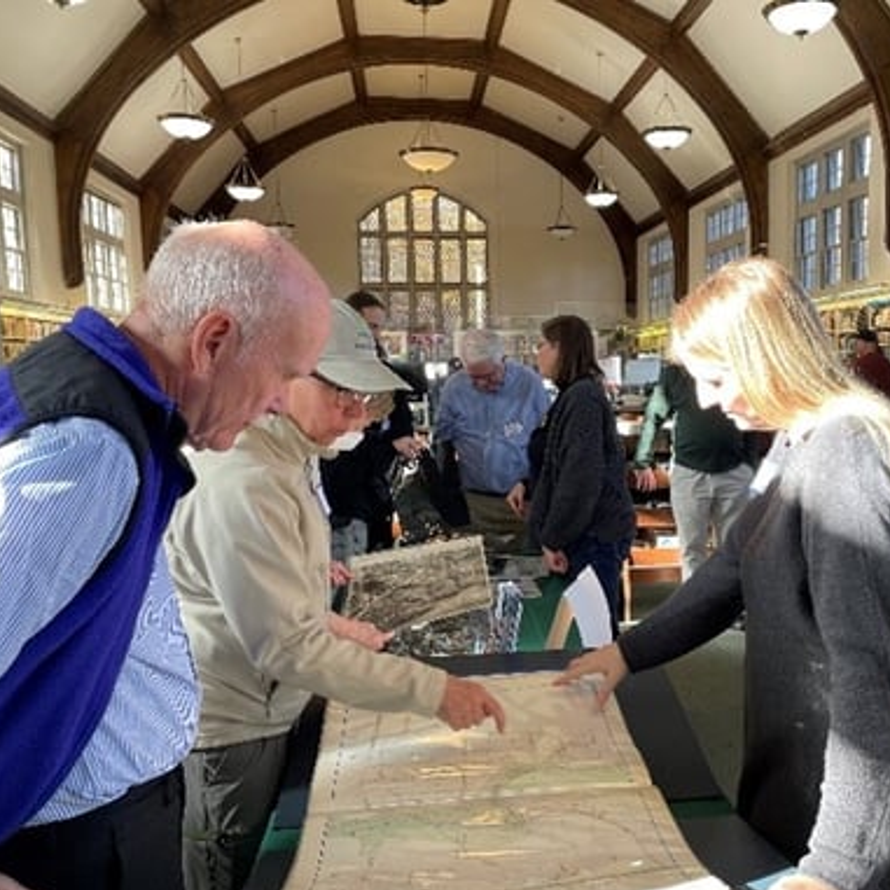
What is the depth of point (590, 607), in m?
2.06
